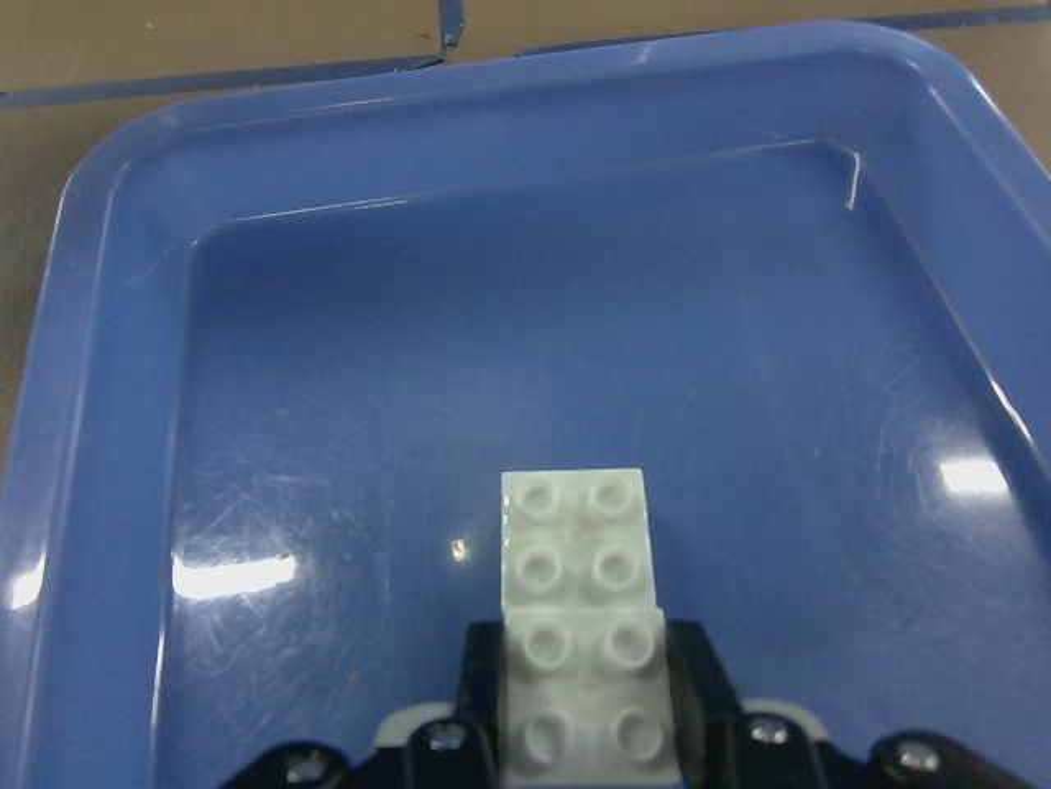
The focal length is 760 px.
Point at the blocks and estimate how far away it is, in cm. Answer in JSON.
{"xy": [573, 549], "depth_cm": 16.3}
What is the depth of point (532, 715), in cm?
14.0
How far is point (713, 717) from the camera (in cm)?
12.0
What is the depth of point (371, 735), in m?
0.163
